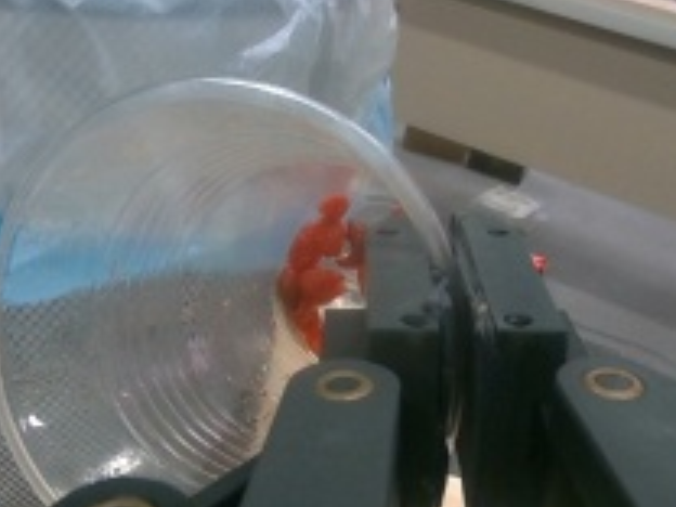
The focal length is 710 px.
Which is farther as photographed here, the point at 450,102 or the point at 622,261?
the point at 622,261

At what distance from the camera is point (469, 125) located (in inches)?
62.99

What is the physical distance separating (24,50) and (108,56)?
1.9 cm

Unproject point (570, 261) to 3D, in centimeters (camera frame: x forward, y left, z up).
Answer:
(189.1, -63.0, -2.1)

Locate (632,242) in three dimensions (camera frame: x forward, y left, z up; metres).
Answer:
(2.041, -0.866, 0.034)

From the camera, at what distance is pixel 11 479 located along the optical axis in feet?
0.914

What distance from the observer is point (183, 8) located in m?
0.175

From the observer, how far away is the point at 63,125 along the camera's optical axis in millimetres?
175

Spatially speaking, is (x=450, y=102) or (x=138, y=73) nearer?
(x=138, y=73)

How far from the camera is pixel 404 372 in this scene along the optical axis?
3.16 inches

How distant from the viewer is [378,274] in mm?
92

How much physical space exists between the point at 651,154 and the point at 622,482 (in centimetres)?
152.5

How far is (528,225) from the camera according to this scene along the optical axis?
2009 mm

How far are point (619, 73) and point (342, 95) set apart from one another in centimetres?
133.2

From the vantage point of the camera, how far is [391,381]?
72 millimetres

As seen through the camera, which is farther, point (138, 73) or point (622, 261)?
point (622, 261)

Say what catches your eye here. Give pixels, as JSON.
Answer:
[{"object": "clear cup", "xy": [170, 303]}]
